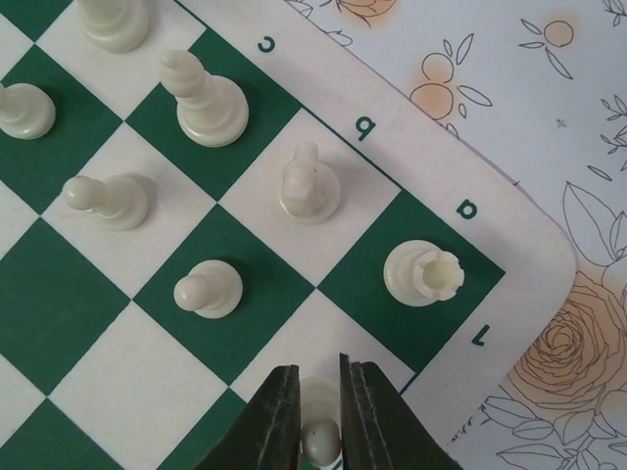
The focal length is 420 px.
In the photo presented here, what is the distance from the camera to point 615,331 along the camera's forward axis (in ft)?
0.378

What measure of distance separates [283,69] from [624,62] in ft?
0.325

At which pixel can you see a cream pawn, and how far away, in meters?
(318, 446), 0.085 meters

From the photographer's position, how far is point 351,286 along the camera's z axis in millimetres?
117

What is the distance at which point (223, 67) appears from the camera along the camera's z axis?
12.3cm

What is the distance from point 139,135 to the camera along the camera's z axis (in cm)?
12.3

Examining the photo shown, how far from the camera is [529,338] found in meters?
0.115

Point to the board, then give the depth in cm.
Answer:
(530, 236), 11.6 cm

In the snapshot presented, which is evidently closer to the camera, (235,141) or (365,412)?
(365,412)

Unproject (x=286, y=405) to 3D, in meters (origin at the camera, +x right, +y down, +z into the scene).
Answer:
(-0.005, 0.030, 0.073)

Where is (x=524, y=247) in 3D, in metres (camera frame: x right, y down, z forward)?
(0.059, 0.003, 0.116)

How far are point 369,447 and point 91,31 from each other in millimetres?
127

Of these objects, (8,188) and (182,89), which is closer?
(182,89)

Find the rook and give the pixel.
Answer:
[422, 275]

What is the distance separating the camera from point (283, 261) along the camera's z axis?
0.119 metres

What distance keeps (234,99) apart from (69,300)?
7.4cm

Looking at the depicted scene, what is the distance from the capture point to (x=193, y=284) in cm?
10.7

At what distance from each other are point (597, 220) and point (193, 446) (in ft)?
0.428

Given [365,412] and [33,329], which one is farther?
[33,329]

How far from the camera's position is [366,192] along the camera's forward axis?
0.119 m
